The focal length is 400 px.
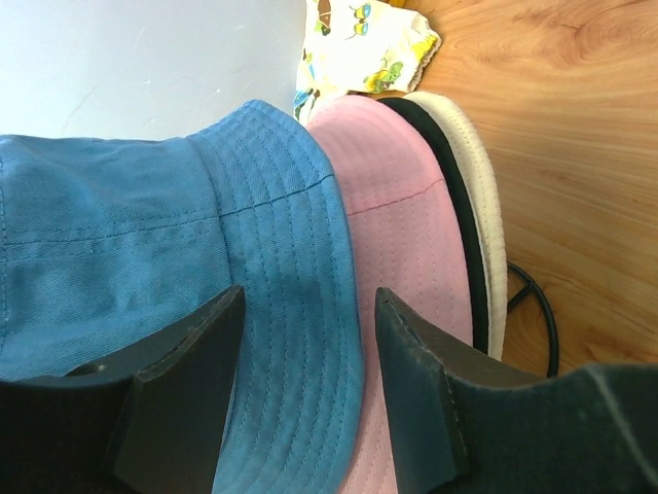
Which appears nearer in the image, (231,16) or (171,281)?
(171,281)

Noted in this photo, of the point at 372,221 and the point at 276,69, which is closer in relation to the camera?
the point at 372,221

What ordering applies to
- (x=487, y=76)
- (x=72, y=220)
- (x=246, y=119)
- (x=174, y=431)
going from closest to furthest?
(x=174, y=431) < (x=72, y=220) < (x=246, y=119) < (x=487, y=76)

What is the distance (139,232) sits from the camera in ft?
0.504

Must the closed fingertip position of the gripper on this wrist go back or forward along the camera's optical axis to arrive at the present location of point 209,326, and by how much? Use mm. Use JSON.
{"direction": "back", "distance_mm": 44}

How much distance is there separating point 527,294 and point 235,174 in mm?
208

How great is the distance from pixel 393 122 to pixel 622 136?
152 millimetres

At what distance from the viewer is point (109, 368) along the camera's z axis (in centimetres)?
7.4

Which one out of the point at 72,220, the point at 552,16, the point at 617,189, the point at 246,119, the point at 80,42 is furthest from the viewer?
the point at 80,42

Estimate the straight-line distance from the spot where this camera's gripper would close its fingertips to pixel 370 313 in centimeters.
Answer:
3.4

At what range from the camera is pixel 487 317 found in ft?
0.500

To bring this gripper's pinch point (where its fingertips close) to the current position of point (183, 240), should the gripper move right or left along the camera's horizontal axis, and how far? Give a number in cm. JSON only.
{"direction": "left", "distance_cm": 5.0}

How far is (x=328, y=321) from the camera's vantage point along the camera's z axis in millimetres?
164

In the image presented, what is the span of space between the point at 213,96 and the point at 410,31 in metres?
0.354

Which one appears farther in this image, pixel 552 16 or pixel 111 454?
pixel 552 16

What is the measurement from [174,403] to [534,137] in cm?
31.6

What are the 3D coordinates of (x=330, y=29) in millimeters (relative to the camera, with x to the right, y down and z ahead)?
(7, -321, 594)

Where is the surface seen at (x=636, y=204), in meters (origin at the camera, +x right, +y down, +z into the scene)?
(0.176, -0.023, 0.223)

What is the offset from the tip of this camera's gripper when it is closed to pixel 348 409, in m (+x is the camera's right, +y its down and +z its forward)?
(0.015, 0.047, 0.012)

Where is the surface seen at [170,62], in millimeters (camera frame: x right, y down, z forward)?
(-255, -297, 648)

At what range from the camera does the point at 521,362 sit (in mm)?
257

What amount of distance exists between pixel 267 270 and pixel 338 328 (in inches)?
1.48

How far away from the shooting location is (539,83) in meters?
0.318

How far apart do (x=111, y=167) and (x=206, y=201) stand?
1.78 inches

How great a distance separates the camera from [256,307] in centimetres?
16.1

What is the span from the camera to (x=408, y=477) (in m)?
0.092

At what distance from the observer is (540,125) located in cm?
30.4
